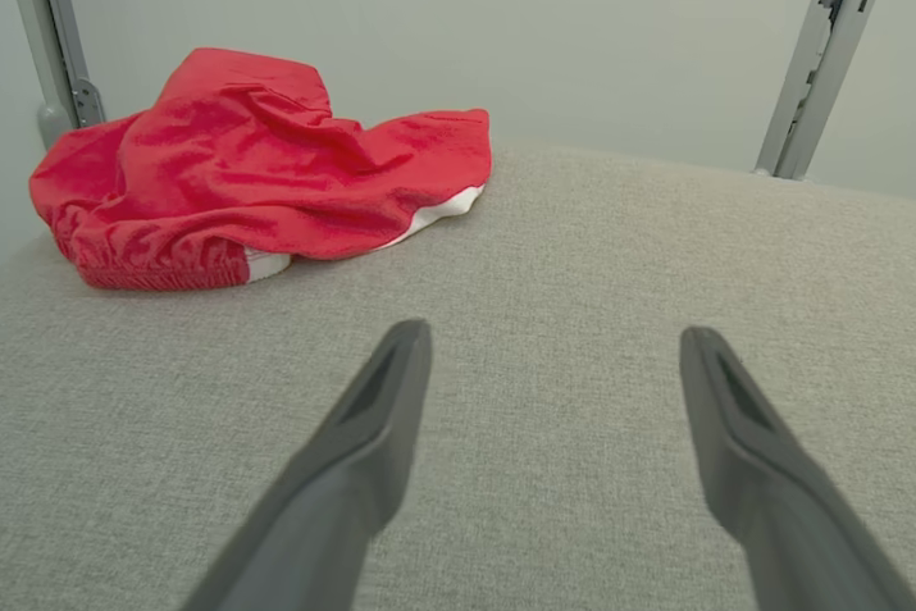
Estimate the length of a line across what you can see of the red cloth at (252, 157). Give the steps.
True size: about 25.8 cm
Edge pixels: (37, 210), (444, 111)
Apparent size = sqrt((444 - 37)^2 + (210 - 111)^2) = 419 px
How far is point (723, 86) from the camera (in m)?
0.849
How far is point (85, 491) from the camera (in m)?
0.218
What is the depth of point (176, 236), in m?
0.285
